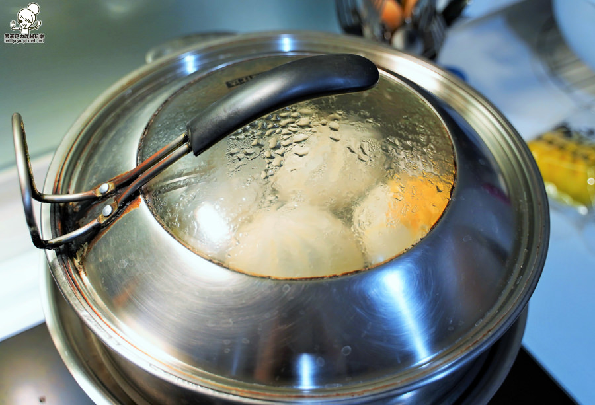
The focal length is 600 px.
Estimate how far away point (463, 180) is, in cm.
43.1
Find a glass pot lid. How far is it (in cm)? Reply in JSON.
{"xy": [303, 227], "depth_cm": 38.9}
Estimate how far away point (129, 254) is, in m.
0.409
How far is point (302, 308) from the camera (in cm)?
38.2
